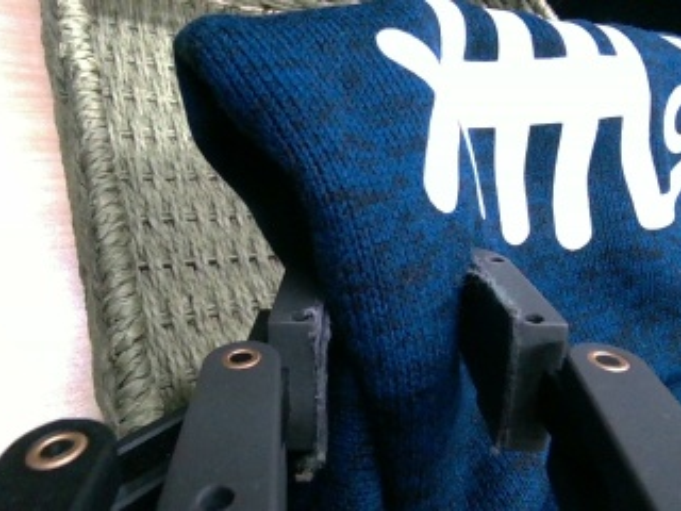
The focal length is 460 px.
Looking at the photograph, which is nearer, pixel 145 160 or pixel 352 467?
pixel 352 467

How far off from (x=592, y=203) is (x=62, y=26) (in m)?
0.16

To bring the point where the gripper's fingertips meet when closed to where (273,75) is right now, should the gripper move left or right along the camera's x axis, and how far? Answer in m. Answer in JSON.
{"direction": "left", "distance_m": 0.025}

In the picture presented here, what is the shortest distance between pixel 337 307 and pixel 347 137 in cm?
3.1

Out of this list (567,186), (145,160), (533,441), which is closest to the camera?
(533,441)

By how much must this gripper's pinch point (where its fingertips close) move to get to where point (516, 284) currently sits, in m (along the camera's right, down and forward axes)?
(0.019, -0.002, -0.029)

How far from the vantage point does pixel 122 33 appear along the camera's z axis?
271 millimetres

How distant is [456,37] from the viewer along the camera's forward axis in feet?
0.43

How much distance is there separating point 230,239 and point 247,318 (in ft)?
0.14

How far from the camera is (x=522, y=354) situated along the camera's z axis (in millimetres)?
72

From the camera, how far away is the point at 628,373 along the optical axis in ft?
0.21

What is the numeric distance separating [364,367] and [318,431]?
0.01 m

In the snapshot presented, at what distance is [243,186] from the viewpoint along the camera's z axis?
10.1cm

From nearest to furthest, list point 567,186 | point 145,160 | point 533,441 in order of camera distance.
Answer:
1. point 533,441
2. point 567,186
3. point 145,160

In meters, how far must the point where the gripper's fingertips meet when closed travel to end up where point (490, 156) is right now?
0.06

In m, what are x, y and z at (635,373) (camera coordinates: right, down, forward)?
(0.043, 0.017, 0.065)

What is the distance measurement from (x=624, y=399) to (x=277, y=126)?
6.7cm

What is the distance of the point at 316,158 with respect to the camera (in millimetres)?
81

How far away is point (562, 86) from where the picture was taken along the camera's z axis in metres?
0.14

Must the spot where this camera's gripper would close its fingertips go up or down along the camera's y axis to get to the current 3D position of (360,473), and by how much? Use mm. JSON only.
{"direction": "down", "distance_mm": 35}

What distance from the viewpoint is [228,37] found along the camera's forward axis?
0.267 feet

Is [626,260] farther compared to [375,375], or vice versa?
[626,260]

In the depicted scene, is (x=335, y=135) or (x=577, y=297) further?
(x=577, y=297)

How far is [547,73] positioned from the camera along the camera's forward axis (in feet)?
0.47

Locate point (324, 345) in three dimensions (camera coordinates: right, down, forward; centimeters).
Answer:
(-0.3, 1.6, 8.1)

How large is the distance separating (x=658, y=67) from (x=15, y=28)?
0.996ft

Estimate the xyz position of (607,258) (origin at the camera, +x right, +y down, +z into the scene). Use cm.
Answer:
(9.0, 0.1, 15.3)
